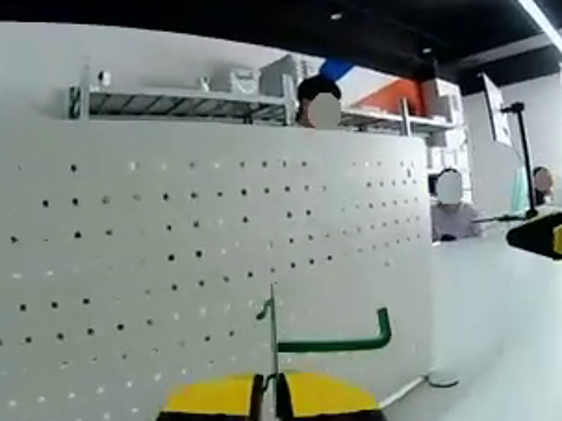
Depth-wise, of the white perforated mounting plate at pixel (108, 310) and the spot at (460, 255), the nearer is the white perforated mounting plate at pixel (108, 310).
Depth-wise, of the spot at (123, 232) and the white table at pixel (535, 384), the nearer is the spot at (123, 232).
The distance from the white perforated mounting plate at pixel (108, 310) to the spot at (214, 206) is 12.9 cm.
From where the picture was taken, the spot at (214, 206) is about 34.4 cm away.
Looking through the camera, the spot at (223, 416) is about 8.2 cm away.
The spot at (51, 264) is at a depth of 25.7 cm.
